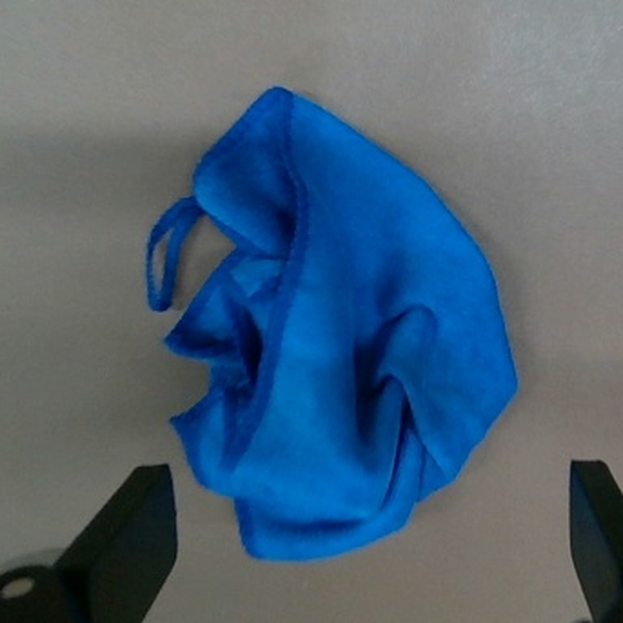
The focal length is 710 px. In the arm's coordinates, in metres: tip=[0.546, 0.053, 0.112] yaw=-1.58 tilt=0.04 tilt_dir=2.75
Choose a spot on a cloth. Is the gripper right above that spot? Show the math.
Cloth: at (347, 329)
Going straight down, the gripper lands at: (389, 351)
Gap right in the image ≈ -0.014 m
Gap up in the image ≈ 0.010 m
Image right, in the arm's axes = (cos(yaw), sin(yaw)) = (cos(-1.58), sin(-1.58)) = (-0.009, -1.000)
Image up, in the arm's axes = (-sin(yaw), cos(yaw)) = (1.000, -0.009)
Move = gap right × image right + gap up × image up = -0.014 × (-0.009, -1.000) + 0.010 × (1.000, -0.009) = (0.010, 0.014) m
New position = tip + move = (0.546, 0.053) + (0.010, 0.014) = (0.556, 0.067) m
Distance to move = √(0.010² + 0.014²) = 0.017 m
Lined up (within 0.02 m)? 0.017 < 0.02, so yes
